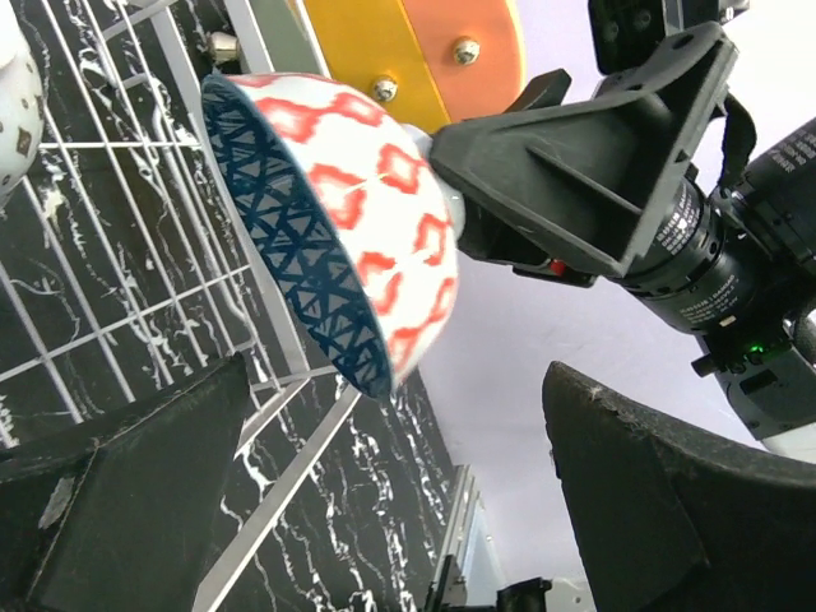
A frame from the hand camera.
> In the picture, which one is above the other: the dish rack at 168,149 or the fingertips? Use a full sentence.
The dish rack at 168,149 appears above the fingertips in the picture.
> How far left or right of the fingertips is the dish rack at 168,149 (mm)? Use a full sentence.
Lining my fingers up with the dish rack at 168,149 takes a sideways move of 163 mm left.
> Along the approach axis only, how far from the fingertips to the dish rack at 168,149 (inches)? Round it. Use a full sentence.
Depth-wise, along the approach, the dish rack at 168,149 lies in front of the fingers by 9 in.
